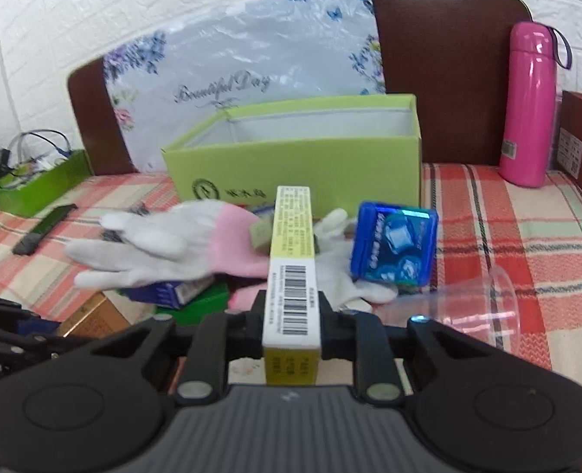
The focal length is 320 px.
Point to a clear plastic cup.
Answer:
[478, 307]

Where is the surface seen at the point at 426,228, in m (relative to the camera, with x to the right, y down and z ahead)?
(0.094, -0.005, 0.209)

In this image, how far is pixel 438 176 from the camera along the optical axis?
1.205 feet

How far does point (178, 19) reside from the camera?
1.361 ft

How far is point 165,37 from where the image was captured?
0.417 metres

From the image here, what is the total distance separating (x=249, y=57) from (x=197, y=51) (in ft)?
0.293

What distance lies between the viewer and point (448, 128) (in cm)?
37.9

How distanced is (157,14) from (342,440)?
600 mm

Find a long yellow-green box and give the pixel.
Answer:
(292, 251)

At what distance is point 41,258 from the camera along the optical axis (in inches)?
14.90

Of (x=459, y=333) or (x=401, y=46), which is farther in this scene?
(x=401, y=46)

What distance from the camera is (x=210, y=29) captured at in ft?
1.289

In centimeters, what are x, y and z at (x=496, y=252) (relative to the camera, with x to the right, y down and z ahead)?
(18.6, 1.7, 24.9)

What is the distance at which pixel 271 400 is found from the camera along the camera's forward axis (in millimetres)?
56

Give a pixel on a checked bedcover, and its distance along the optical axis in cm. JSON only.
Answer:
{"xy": [548, 242], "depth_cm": 23.7}

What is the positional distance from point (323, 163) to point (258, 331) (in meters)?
0.224

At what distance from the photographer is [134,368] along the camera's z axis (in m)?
0.061

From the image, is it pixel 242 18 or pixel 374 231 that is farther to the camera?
pixel 242 18

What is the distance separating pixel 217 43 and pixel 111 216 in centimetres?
30.8

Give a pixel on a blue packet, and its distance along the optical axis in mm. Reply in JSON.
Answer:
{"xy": [394, 246], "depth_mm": 215}

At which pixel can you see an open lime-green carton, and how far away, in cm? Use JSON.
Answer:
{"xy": [301, 164], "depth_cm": 30.0}

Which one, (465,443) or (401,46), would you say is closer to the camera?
(465,443)

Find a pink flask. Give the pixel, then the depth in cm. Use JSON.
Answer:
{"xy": [528, 104], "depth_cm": 27.0}
